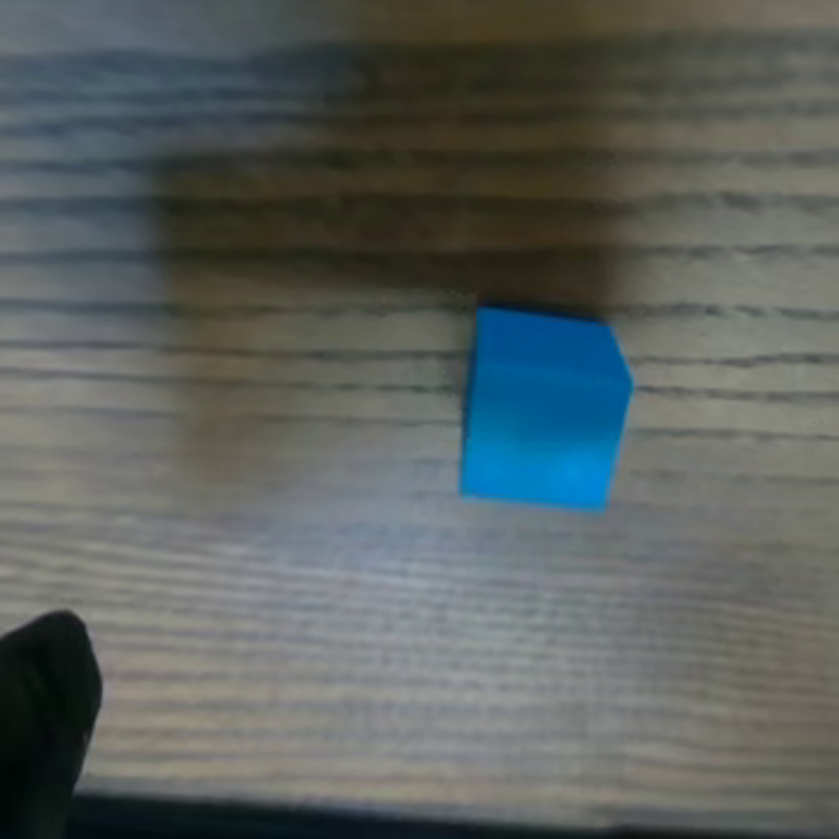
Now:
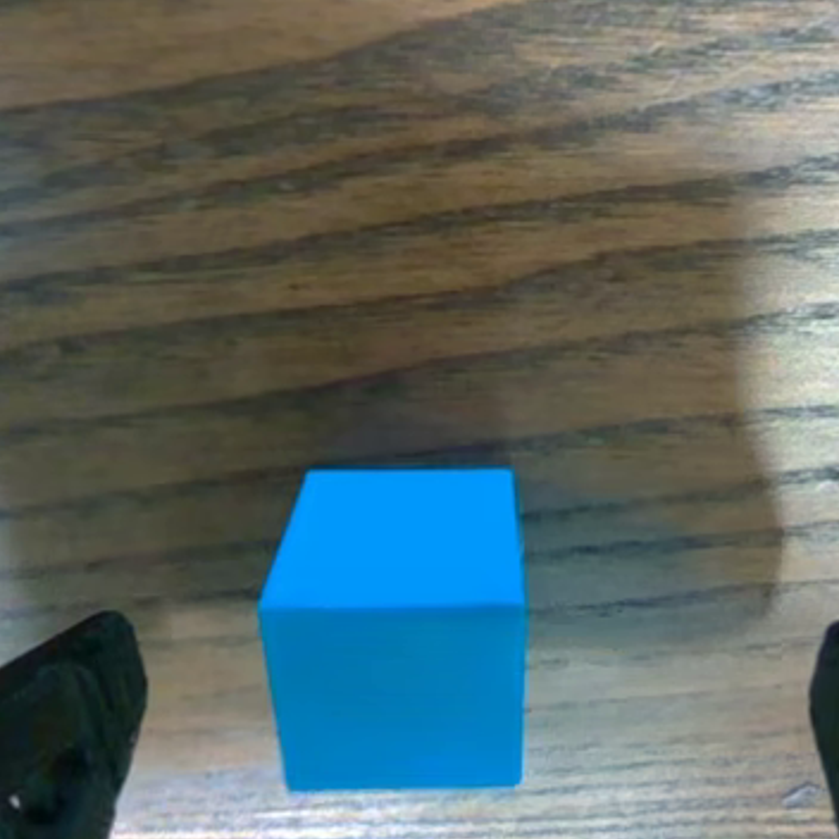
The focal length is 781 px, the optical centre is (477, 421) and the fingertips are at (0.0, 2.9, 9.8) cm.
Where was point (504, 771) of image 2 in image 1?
[595, 497]
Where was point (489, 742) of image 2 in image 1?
[590, 476]
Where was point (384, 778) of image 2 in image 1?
[527, 489]
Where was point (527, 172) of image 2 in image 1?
[658, 134]
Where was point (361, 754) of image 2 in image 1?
[517, 470]
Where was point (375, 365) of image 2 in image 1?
[537, 243]
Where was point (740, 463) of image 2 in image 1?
[756, 343]
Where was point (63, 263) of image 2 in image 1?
[361, 144]
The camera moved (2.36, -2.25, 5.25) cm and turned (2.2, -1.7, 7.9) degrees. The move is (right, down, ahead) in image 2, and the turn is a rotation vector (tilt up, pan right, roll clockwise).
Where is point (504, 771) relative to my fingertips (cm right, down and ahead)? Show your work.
Match in image 1: (595, 497)
Lens distortion: small
Corrected for the turn = (595, 497) rotated by (-2.2, 1.7, -7.9) degrees = (631, 509)
Shift in y = 509 - 771 = -262 px
Pixels from centre = 509 - 421 = 88 px
Depth = (focal length × move down - pixels from centre × move ahead) / shift = (781 × (-2.25) - 88 × 5.25) / (-262) = (-1757.25 - 462) / (-262) = -2219.25 / (-262) = 8.5 cm
Right of the camera = (x - centre x) × depth / focal length = (504 - 477) × 8.5 / 781 = 0.3 cm
Down from the camera = (y - centre y) × depth / focal length = (771 - 421) × 8.5 / 781 = 3.8 cm
Offset = (right, down, depth) - fingertips = (0.3, 3.8, 8.5) - (0.0, 2.9, 9.8) = (0.3, 0.9, -1.3) cm
Between the fingers? yes
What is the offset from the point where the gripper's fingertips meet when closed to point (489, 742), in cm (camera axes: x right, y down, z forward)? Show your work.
Match in image 1: (590, 476)
Lens distortion: small
Corrected for the turn = (590, 476) rotated by (-2.2, 1.7, -7.9) degrees = (623, 489)
Shift in y = 489 - 742 = -253 px
Pixels from centre = 489 - 421 = 68 px
Depth = (focal length × move down - pixels from centre × move ahead) / shift = (781 × (-2.25) - 68 × 5.25) / (-253) = (-1757.25 - 357) / (-253) = -2114.25 / (-253) = 8.4 cm
Right of the camera = (x - centre x) × depth / focal length = (489 - 477) × 8.4 / 781 = 0.1 cm
Down from the camera = (y - centre y) × depth / focal length = (742 - 421) × 8.4 / 781 = 3.5 cm
Offset = (right, down, depth) - fingertips = (0.1, 3.5, 8.4) - (0.0, 2.9, 9.8) = (0.1, 0.6, -1.4) cm
Between the fingers? yes
